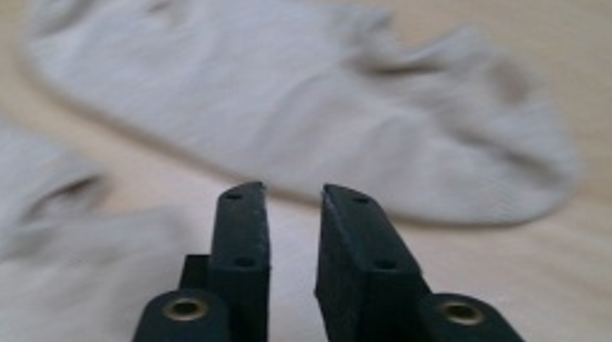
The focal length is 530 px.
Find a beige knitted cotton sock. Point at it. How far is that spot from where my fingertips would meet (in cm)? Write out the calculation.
Where the fingertips would meet: at (291, 241), depth ~ 11.2 cm
Beige knitted cotton sock: at (265, 78), depth ~ 17.8 cm
Ahead = object depth - fingertip depth = 17.8 - 11.2 = 6.6 cm
Right of the fingertips ~ -0.3 cm
Down from the fingertips ~ -5.1 cm
Distance = sqrt(ahead**2 + right**2 + down**2) = sqrt(6.6**2 + (-0.3)**2 + (-5.1)**2) = 8.3 cm
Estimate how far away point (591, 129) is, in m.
0.170
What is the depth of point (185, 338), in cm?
6.5
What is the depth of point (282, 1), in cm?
19.9
